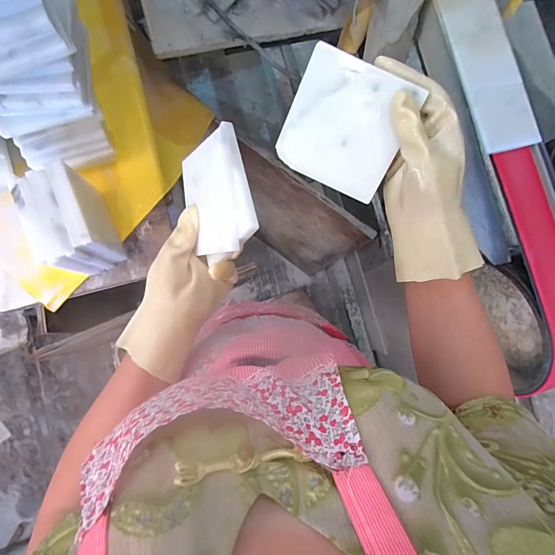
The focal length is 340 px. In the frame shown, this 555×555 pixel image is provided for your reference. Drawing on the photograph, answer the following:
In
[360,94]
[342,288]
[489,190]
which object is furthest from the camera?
[342,288]

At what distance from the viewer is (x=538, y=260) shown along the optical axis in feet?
1.746

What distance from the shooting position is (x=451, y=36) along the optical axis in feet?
1.811

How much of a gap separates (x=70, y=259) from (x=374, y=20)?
60.9 cm

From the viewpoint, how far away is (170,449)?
194mm

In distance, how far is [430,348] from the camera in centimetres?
31.5

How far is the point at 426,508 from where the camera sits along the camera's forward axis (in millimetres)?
161

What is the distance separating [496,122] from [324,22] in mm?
346

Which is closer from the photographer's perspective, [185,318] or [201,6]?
[185,318]

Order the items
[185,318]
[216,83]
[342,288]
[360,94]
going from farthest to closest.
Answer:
1. [216,83]
2. [342,288]
3. [185,318]
4. [360,94]

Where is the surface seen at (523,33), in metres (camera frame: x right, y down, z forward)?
(1.003, -0.997, 1.383)

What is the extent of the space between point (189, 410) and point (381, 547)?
112 millimetres

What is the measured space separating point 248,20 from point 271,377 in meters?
0.632

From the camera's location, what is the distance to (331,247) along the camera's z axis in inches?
33.92

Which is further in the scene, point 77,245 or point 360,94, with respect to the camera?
point 77,245

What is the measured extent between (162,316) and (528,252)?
0.558 meters

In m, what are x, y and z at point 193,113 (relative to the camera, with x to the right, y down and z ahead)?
(-0.162, -0.316, 0.653)

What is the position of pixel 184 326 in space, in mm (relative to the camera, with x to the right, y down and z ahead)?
(-91, 49, 335)

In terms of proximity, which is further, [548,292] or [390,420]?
[548,292]

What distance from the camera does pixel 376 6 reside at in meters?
0.559

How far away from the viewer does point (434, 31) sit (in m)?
0.571

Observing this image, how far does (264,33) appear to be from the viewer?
0.600 meters

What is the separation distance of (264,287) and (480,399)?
998 mm
